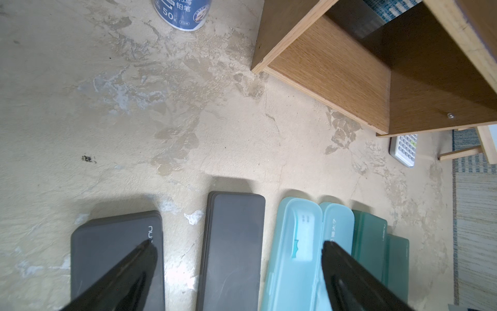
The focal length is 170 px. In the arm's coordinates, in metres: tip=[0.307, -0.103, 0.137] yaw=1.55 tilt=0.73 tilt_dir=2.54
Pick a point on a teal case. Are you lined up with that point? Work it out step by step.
Teal case: at (309, 224)
Going straight down, the gripper lands at: (194, 209)
Error right in the image ≈ 0.163 m
Error up in the image ≈ -0.030 m
Image right, in the arm's axes = (cos(yaw), sin(yaw)) = (cos(1.55), sin(1.55)) = (0.021, 1.000)
Image up, in the arm's axes = (-sin(yaw), cos(yaw)) = (-1.000, 0.021)
Move = error right * image right + error up * image up = 0.163 * (0.021, 1.000) + (-0.030) * (-1.000, 0.021) = (0.033, 0.162) m
New position = tip + move = (0.307, -0.103) + (0.033, 0.162) = (0.340, 0.059) m
Length of the move = sqrt(0.033^2 + 0.162^2) = 0.165 m
Lined up (within 0.02 m)? 0.165 >= 0.02, so no
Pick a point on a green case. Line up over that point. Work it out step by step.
Green case: at (370, 226)
Going straight down, the gripper lands at: (194, 209)
Error right in the image ≈ 0.295 m
Error up in the image ≈ -0.046 m
Image right, in the arm's axes = (cos(yaw), sin(yaw)) = (cos(1.55), sin(1.55)) = (0.021, 1.000)
Image up, in the arm's axes = (-sin(yaw), cos(yaw)) = (-1.000, 0.021)
Move = error right * image right + error up * image up = 0.295 * (0.021, 1.000) + (-0.046) * (-1.000, 0.021) = (0.052, 0.294) m
New position = tip + move = (0.307, -0.103) + (0.052, 0.294) = (0.359, 0.191) m
Length of the move = sqrt(0.052^2 + 0.294^2) = 0.299 m
Already lined up (within 0.02 m)? 0.299 >= 0.02, so no
